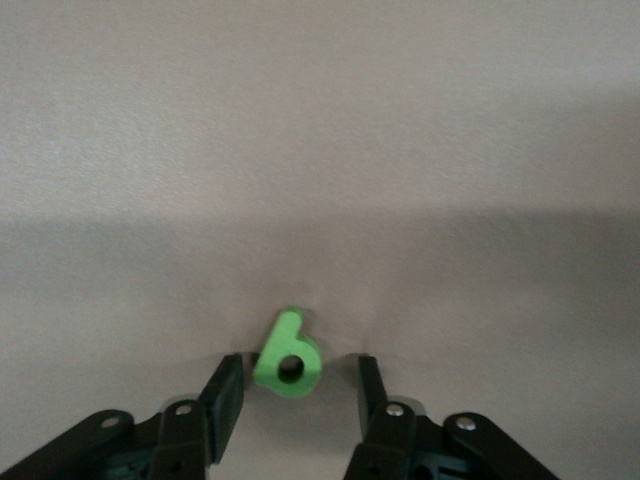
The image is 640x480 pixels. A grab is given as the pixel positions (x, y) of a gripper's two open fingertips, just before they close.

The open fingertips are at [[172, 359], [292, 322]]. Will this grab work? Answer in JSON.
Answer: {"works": false, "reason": "finger_hits_object"}

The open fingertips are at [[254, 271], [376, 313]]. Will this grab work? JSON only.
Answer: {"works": false, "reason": "slips"}

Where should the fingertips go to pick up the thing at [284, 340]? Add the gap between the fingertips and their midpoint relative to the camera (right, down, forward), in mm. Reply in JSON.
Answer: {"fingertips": [[242, 326], [347, 375]], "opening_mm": 46, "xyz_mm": [-11, 42, 154]}

